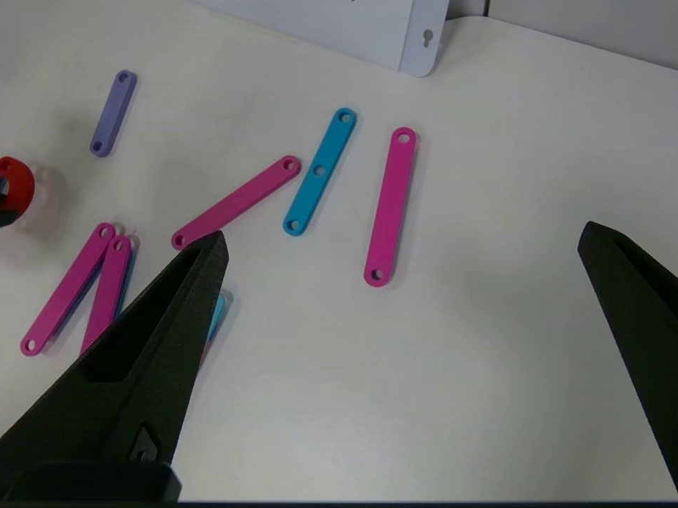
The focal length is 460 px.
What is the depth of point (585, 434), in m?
0.32
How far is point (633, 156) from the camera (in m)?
0.35
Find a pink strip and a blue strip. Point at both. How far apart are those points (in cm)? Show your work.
Pink strip: pixel (284, 168), depth ~ 39.4 cm
Blue strip: pixel (341, 125), depth ~ 39.0 cm
Gap in the image plane ~ 6.0 cm
Depth gap = 39.4 - 39.0 = 0.4 cm
Total distance = sqrt(gap in the image plane**2 + depth gap**2) = sqrt(6.0**2 + 0.4**2) = 6.0 cm
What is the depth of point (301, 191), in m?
0.38
